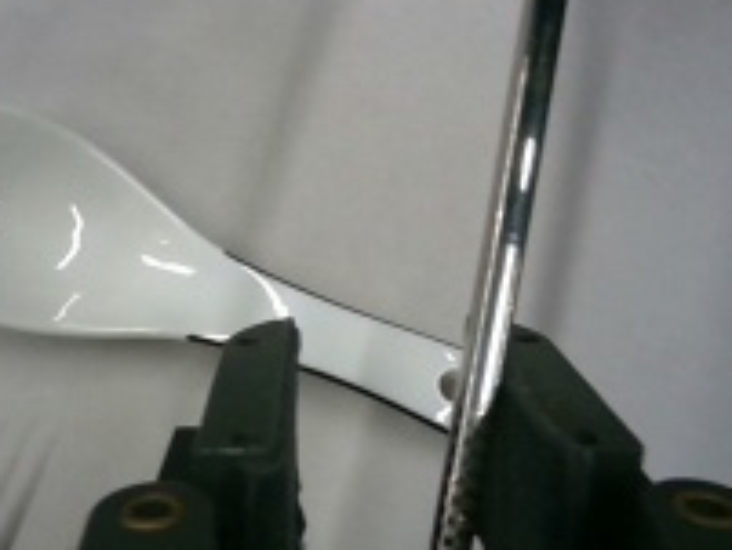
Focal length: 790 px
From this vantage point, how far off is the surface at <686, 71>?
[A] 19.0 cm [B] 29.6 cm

A

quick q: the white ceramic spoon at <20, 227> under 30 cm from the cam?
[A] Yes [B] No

A

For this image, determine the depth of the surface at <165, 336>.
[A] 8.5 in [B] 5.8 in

B

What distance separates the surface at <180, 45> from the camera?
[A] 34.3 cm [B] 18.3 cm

B

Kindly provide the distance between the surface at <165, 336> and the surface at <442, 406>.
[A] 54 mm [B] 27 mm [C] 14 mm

A

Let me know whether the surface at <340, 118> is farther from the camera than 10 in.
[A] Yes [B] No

B

